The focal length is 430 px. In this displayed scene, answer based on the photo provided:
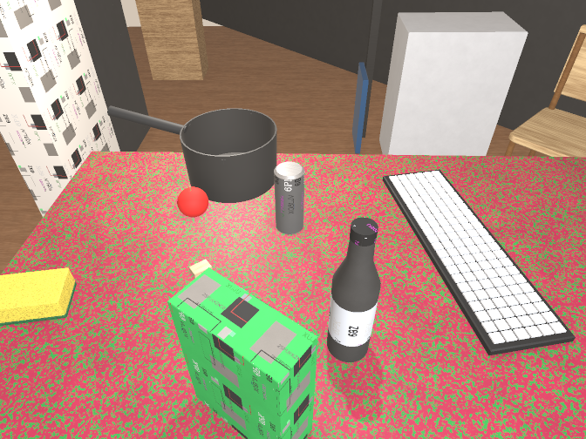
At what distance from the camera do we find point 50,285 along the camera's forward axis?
25.79 inches

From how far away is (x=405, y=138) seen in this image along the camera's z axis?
7.999ft

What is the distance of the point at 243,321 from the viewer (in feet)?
1.351

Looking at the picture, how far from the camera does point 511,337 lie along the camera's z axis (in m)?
0.615

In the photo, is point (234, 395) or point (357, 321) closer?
point (234, 395)

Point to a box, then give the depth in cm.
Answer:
(246, 358), 38.2 cm

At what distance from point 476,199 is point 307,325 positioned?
46.9 centimetres

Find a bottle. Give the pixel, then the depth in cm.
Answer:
[354,294], 51.0 cm

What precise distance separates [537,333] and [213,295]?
1.566 ft

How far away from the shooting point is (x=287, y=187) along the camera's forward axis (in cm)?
72.6

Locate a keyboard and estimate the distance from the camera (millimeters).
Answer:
[475,266], 718 millimeters

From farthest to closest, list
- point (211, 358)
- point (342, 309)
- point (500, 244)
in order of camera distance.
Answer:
point (500, 244) → point (342, 309) → point (211, 358)

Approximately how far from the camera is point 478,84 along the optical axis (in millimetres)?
2221

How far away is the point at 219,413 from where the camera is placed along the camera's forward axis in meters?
0.535

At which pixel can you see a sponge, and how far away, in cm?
(30, 297), 63.7 cm

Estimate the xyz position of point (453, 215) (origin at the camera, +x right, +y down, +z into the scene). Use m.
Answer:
(0.304, -0.008, 0.818)

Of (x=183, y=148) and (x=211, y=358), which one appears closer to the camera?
(x=211, y=358)

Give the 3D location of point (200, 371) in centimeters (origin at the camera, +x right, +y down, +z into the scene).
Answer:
(-10.8, 17.7, 49.0)

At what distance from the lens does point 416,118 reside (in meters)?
2.355

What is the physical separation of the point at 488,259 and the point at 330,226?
0.278 m

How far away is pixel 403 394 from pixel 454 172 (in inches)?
21.84
